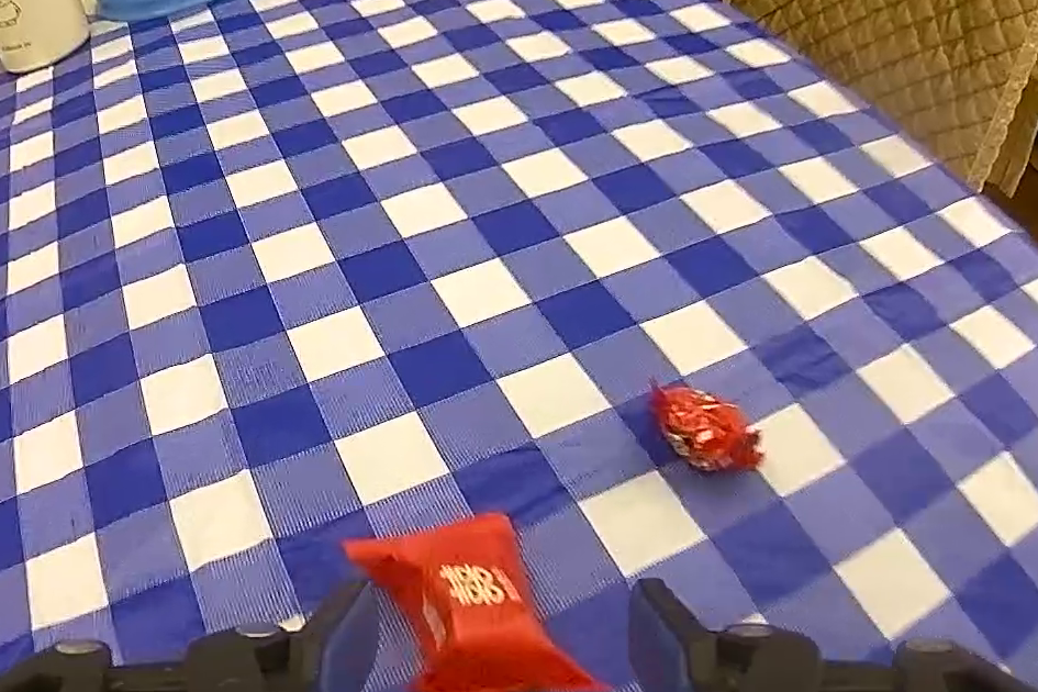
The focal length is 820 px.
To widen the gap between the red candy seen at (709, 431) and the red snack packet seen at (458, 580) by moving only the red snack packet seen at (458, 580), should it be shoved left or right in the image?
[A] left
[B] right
[A] left
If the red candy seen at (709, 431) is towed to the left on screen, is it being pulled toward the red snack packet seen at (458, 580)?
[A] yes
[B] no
[A] yes
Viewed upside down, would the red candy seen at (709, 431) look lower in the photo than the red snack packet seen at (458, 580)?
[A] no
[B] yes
[B] yes
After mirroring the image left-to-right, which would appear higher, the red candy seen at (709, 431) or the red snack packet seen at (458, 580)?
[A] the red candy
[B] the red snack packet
[A] the red candy
